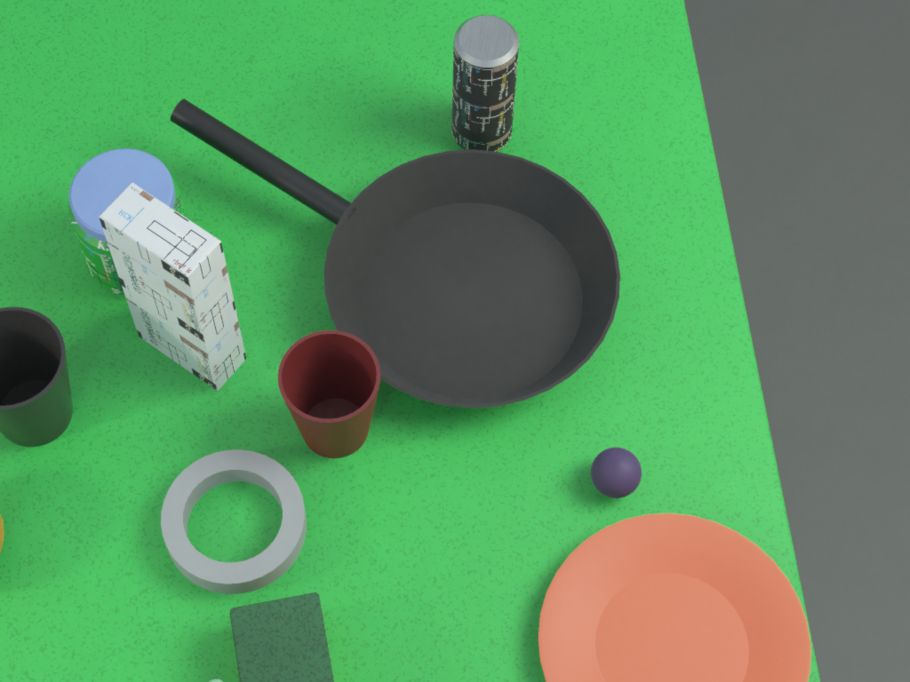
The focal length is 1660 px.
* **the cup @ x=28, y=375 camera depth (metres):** 1.34
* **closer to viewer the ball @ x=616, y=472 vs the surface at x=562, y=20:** ball @ x=616, y=472
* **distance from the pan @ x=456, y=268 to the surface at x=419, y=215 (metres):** 0.06
